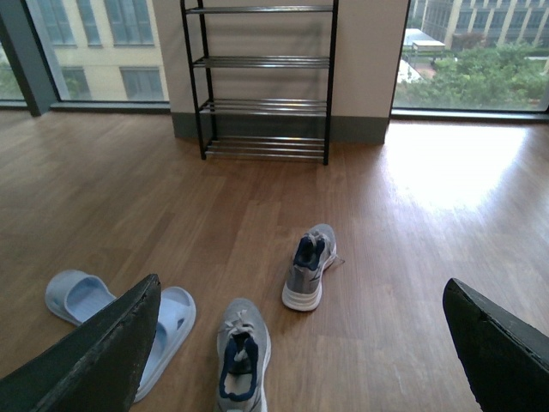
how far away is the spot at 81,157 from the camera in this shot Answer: roughly 4.7 ft
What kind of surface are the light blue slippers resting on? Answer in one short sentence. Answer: The slippers are resting on a wooden-looking floor.
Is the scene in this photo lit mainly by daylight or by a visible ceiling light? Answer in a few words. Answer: Mainly by daylight
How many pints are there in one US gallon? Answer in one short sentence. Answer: There are eight pints in one US gallon.
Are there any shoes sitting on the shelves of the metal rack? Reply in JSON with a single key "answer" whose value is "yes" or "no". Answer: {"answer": "no"}
